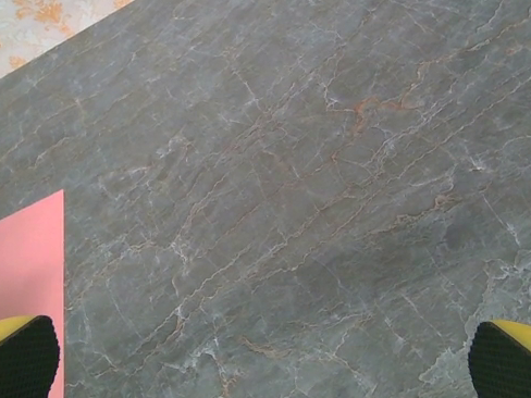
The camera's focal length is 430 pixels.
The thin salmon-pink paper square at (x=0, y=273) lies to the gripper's left.
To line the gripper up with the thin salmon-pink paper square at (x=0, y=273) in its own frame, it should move 205 mm to the left and 139 mm down.
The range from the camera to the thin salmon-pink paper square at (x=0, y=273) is 329 mm.
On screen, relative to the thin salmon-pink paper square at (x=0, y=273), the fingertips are lower.
